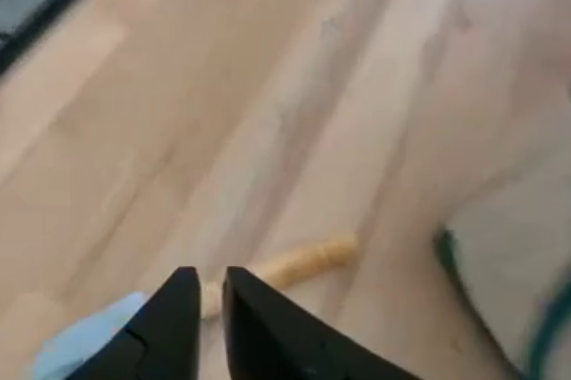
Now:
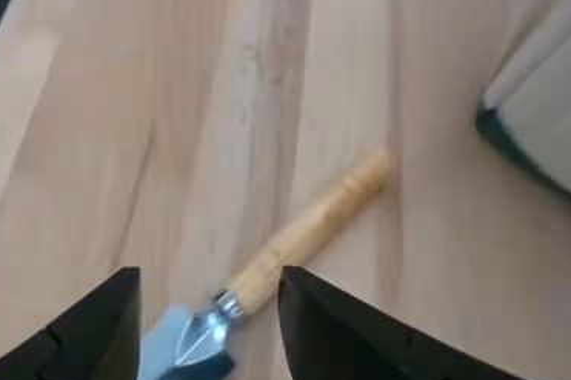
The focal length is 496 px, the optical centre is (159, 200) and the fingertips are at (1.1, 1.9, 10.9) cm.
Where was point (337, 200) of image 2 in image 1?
[303, 259]
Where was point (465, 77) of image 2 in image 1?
[440, 202]
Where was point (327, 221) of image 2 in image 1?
[285, 273]
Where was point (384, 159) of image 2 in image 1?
[352, 241]
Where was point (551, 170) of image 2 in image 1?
[473, 297]
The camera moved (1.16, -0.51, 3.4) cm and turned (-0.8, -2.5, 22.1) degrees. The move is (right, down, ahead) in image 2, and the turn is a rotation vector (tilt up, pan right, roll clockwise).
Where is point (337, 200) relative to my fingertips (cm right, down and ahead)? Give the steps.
Match in image 1: (303, 259)
Lens distortion: small
Without the rotation = (303, 259) rotated by (0.8, 2.5, -22.1) degrees = (337, 190)
Parallax in y = 190 - 200 = -10 px
Pixels from centre = 190 - 200 = -10 px
Depth = (focal length * move down - pixels from centre * move ahead) / parallax = (496 * (-0.51) - (-10) * 3.4) / (-10) = (-252.96 - (-34)) / (-10) = -218.96 / (-10) = 21.9 cm
Right of the camera = (x - centre x) * depth / focal length = (337 - 159) * 21.9 / 496 = 7.9 cm
Down from the camera = (y - centre y) * depth / focal length = (200 - 200) * 21.9 / 496 = 0.0 cm
From the fingertips = (right, down, depth) - fingertips = (7.9, 0.0, 21.9) - (1.1, 1.9, 10.9) = (6.8, -1.9, 11.0) cm
Is that point where the fingertips would close? no
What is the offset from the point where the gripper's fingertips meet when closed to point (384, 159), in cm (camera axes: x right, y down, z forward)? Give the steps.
Match in image 1: (352, 241)
Lens distortion: small
Without the rotation = (352, 241) rotated by (0.8, 2.5, -22.1) degrees = (377, 154)
Parallax in x = 377 - 384 = -7 px, too small to triangulate
Depth by eye: about 21.9 cm
Right of the camera = (x - centre x) * depth / focal length = (384 - 159) * 21.9 / 496 = 9.9 cm
Down from the camera = (y - centre y) * depth / focal length = (159 - 200) * 21.9 / 496 = -1.8 cm
From the fingertips = (right, down, depth) - fingertips = (9.9, -1.8, 21.9) - (1.1, 1.9, 10.9) = (8.8, -3.7, 11.0) cm
Is that point where the fingertips would close? no
